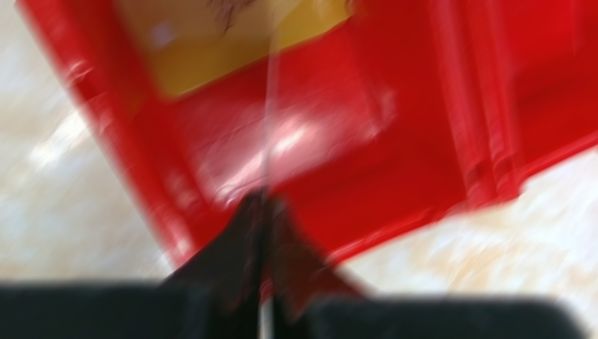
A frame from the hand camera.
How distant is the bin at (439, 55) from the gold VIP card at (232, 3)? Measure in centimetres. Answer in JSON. {"value_cm": 8.6}
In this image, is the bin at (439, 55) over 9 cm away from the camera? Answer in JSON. {"value": true}
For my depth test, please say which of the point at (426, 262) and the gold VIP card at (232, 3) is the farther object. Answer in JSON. {"value": "point at (426, 262)"}
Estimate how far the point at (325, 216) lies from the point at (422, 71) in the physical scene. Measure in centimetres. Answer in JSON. {"value_cm": 9.6}
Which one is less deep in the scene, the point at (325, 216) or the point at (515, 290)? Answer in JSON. {"value": "point at (325, 216)"}
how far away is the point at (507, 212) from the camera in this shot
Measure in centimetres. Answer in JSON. {"value_cm": 29.7}
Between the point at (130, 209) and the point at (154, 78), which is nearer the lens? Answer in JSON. {"value": "point at (154, 78)"}
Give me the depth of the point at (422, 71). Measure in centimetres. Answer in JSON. {"value_cm": 16.6}
